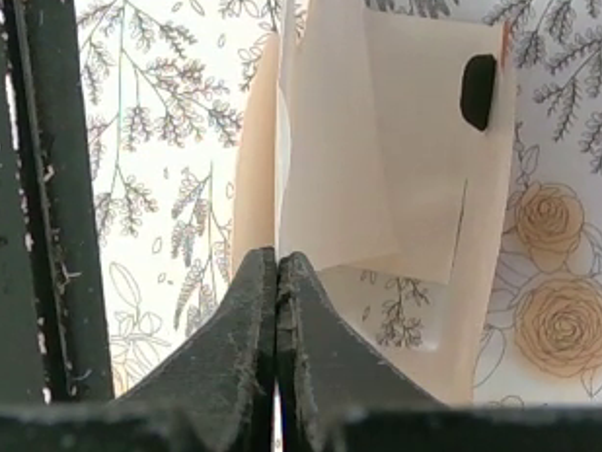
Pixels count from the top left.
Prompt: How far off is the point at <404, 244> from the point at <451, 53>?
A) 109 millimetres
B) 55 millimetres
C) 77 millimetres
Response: C

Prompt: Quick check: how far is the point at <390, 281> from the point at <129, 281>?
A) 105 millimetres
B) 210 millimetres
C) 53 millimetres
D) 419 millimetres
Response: A

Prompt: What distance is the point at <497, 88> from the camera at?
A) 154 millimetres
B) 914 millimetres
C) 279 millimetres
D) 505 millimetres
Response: C

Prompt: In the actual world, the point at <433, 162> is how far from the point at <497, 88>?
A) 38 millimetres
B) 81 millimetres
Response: A

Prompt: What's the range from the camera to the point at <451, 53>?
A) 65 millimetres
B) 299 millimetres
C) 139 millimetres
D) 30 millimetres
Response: B

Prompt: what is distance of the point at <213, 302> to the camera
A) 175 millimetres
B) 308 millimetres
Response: B

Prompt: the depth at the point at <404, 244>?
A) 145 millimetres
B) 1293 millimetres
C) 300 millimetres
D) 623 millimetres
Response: C

